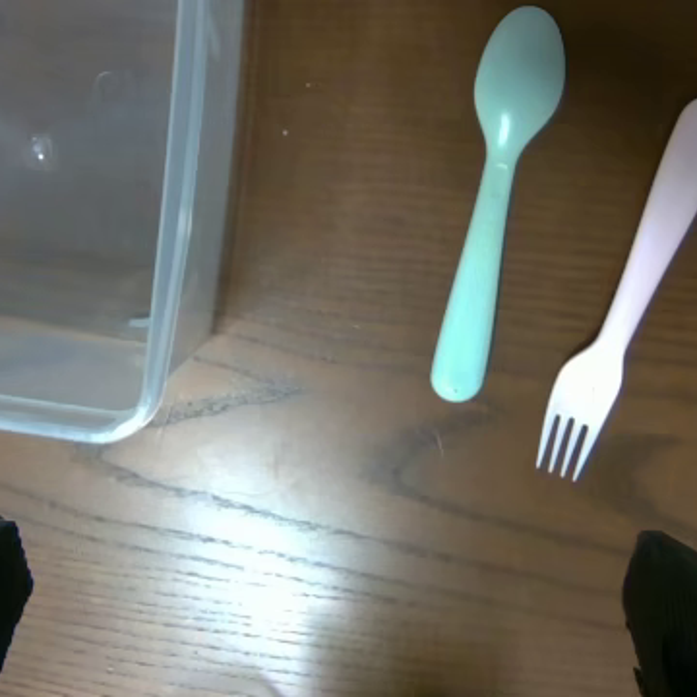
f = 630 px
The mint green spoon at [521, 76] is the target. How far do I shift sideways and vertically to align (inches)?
To center the mint green spoon at [521, 76] on the tool axis, the gripper moves 3.1 inches right and 2.6 inches up.

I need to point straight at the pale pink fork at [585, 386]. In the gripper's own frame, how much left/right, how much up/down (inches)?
To center the pale pink fork at [585, 386] on the tool axis, the gripper moves 4.4 inches right and 2.1 inches down.

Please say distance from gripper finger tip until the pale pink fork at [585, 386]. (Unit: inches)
The pale pink fork at [585, 386] is located 7.9 inches from the end effector's fingertips.

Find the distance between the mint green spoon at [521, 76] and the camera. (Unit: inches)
Measured from the camera, the mint green spoon at [521, 76] is 9.5 inches away.

